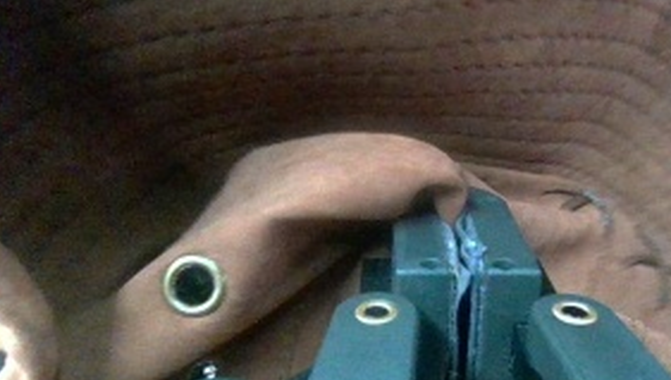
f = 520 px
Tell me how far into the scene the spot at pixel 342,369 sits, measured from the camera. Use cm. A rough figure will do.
6 centimeters
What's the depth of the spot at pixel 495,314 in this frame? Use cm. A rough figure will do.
8 centimeters
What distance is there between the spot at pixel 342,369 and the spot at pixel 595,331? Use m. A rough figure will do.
0.03 meters
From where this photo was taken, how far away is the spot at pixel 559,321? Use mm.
69 millimeters
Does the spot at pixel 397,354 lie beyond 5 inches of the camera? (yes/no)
no
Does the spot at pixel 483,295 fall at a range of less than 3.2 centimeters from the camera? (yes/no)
no
